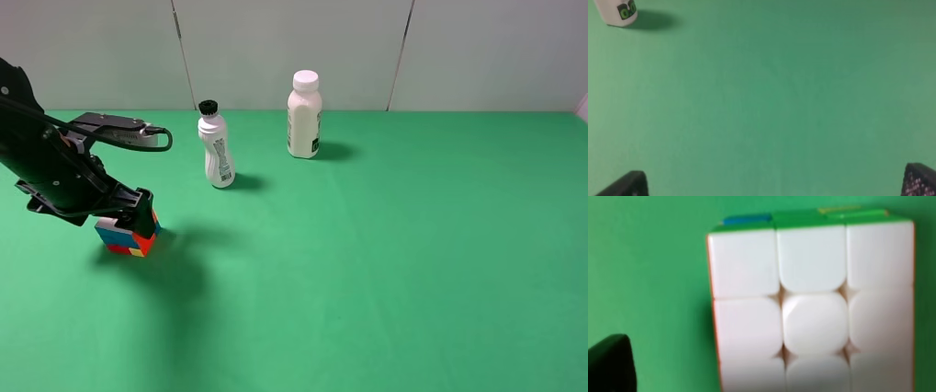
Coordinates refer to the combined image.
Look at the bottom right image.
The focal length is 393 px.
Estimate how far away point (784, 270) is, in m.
0.12
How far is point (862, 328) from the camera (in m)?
0.12
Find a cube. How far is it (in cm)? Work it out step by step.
Location: (813, 311)
Edge pixels: (713, 315), (913, 305)
Size in the image = sqrt((913 - 713)**2 + (315 - 305)**2) = 200 px
Real size ~ 6.1 cm
Depth = focal length * real size / size in the image = 393 * 6.1 / 200 = 12.0 cm
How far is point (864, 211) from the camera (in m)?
0.14
